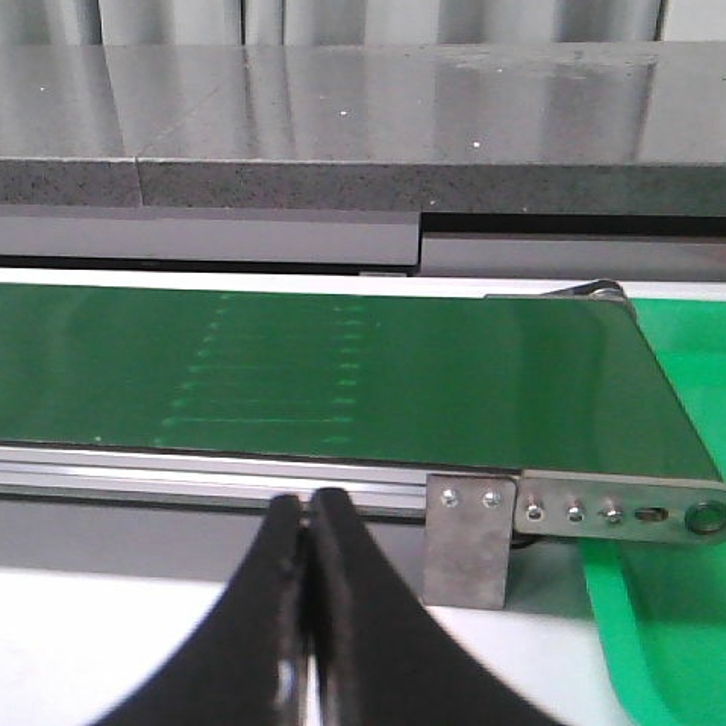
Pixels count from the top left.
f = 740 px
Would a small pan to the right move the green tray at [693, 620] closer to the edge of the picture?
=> no
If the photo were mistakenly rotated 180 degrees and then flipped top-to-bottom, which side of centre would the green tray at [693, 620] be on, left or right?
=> left
